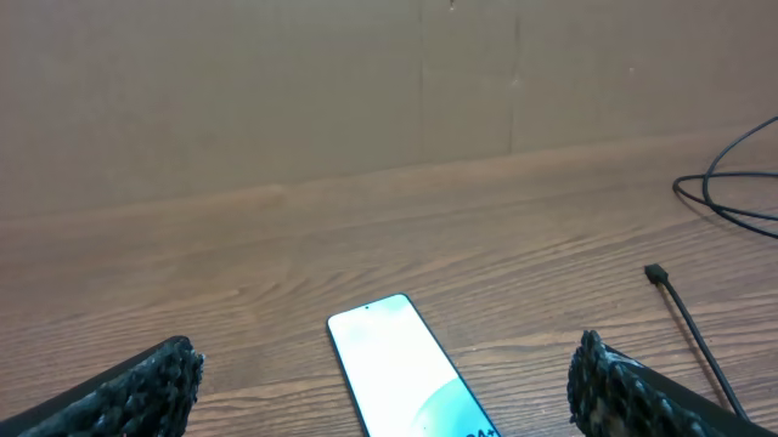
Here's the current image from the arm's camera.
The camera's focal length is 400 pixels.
Does the phone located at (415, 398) sit on the left-hand side of the gripper in this picture?
no

how much further forward from the fingertips to the phone
Report lengths in centimetres.
Estimated 11.4 cm.

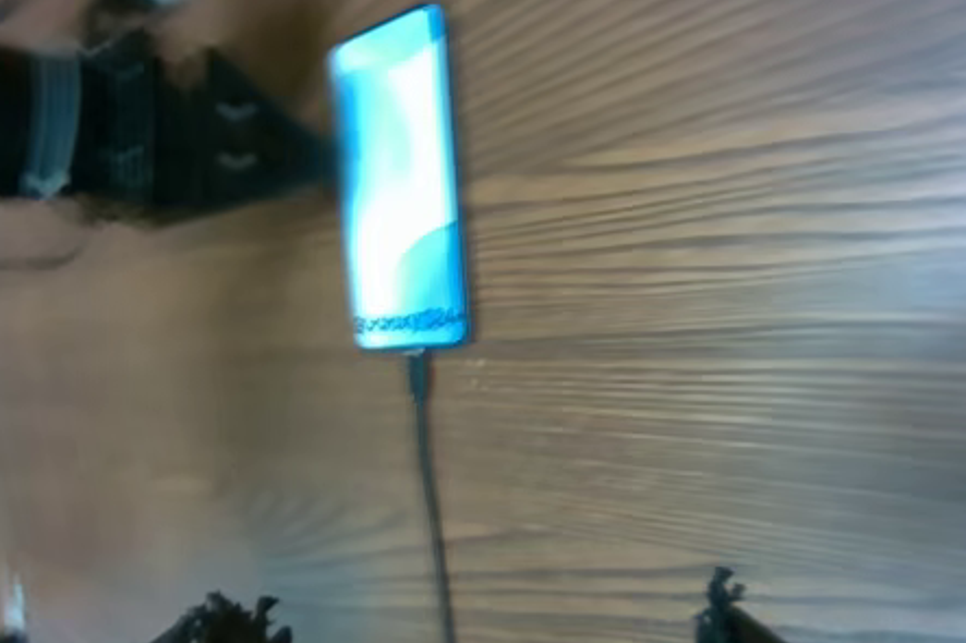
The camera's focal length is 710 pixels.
Does the phone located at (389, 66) sit on the left-hand side of the gripper in this picture?
yes

how much further forward from the fingertips to the phone
Report lengths in centimetres.
Estimated 30.1 cm.

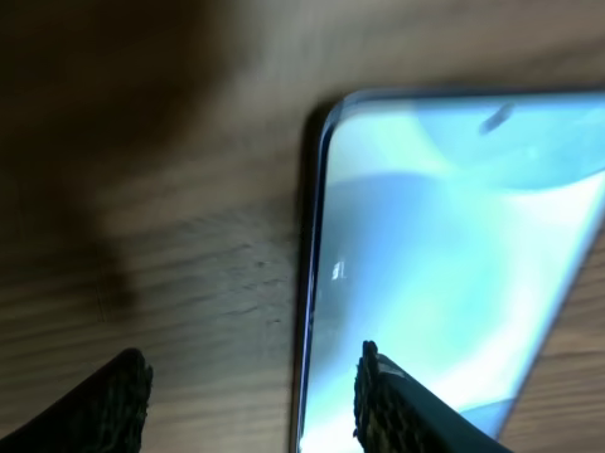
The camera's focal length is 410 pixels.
Does the phone sit on the left-hand side of the gripper in this picture?
no

how much further forward from the fingertips to the phone
Report lengths in centimetres.
Estimated 2.0 cm.

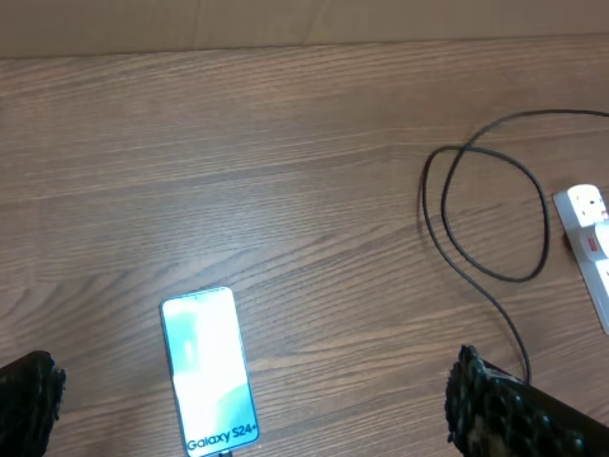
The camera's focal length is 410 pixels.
Does the phone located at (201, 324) sit on the left-hand side of the gripper in this picture?
yes

how much further forward from the fingertips to the phone
Report lengths in centimetres.
Estimated 27.2 cm.

